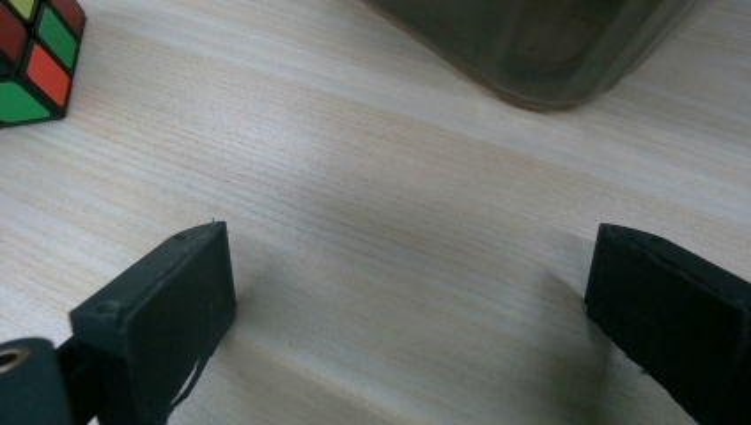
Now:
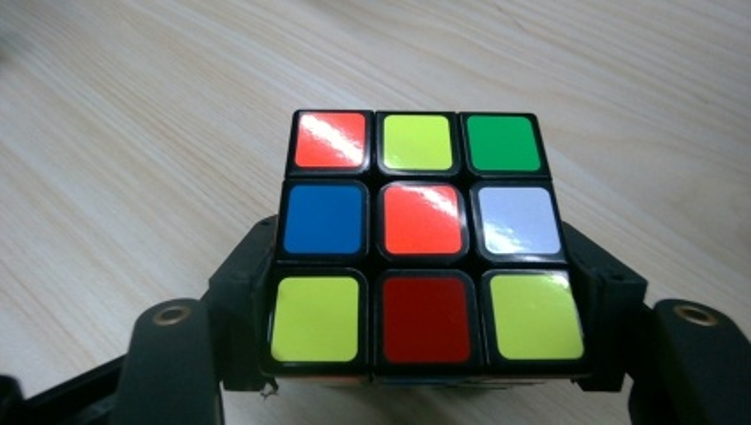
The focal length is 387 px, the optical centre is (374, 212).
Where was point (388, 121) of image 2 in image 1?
out of view
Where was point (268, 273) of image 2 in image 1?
on the gripper
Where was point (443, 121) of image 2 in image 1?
out of view
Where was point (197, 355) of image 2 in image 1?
on the gripper
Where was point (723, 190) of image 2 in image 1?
out of view
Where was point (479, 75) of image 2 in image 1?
out of view
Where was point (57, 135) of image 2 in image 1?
out of view
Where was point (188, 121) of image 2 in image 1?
out of view
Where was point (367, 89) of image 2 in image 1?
out of view
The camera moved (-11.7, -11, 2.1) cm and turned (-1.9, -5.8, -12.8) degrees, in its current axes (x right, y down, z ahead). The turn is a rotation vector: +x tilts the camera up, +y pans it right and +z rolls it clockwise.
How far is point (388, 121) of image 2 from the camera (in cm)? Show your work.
Same point in image 1: out of view, so can't triangulate
Depth by eye ~ 7.8 cm
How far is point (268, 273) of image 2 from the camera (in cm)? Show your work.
Same point in image 1: it moves with the camera, so can't triangulate
Depth by eye ~ 6.7 cm
